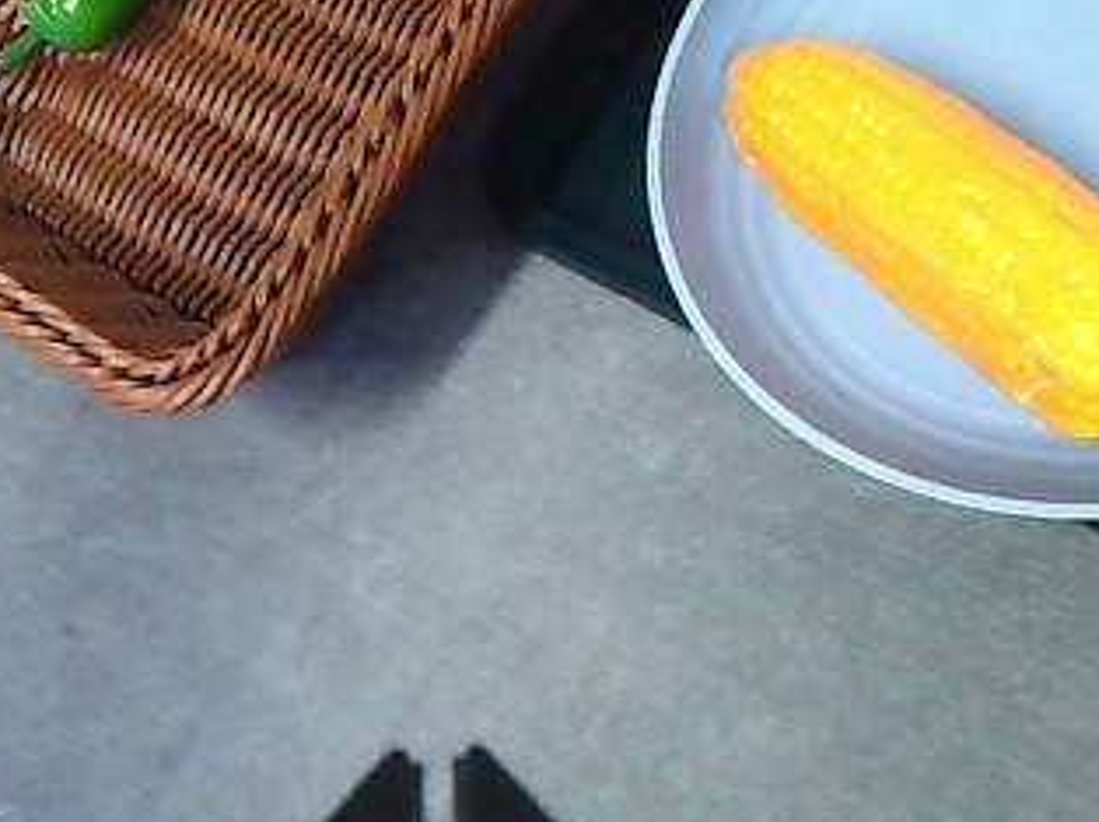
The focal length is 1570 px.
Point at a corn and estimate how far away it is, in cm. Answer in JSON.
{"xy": [974, 229], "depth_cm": 33.9}
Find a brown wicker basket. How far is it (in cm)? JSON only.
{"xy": [148, 208], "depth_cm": 47.7}
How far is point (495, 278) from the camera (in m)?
0.439
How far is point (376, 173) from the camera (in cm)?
39.2
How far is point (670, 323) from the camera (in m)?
0.415
